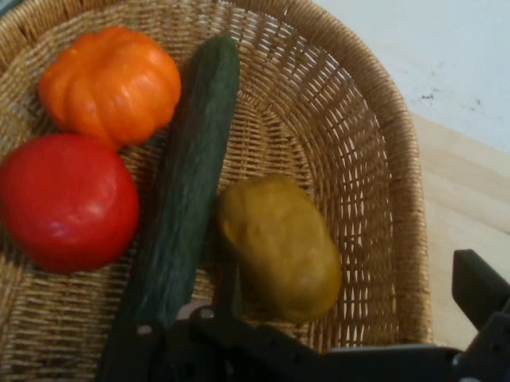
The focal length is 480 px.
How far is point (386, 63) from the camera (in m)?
0.427
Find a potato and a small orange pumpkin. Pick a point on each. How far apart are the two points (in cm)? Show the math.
Potato: at (273, 228), depth ≈ 26.5 cm
Small orange pumpkin: at (110, 89), depth ≈ 27.1 cm
Offset across the image ≈ 12.0 cm
Depth offset = 27.1 − 26.5 = 0.6 cm
Distance = √(offset across the image² + depth offset²) = √(12.0² + 0.6²) = 12.0 cm
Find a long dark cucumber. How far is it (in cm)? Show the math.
Location: (163, 274)
Edge pixels: (154, 206), (208, 221)
Apparent size = √((208 − 154)² + (221 − 206)²) = 56 px
Actual size ≈ 3.2 cm
Depth = focal length × actual size / apparent size = 480 × 3.2 / 56 = 27.4 cm
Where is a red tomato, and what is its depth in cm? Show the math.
Location: (69, 196)
Edge pixels: (69, 134), (69, 271)
Apparent size = 271 − 134 = 137 px
Actual size ≈ 7.5 cm
Depth = focal length × actual size / apparent size = 480 × 7.5 / 137 = 26.3 cm
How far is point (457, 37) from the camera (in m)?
0.456
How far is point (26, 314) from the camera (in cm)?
27.7
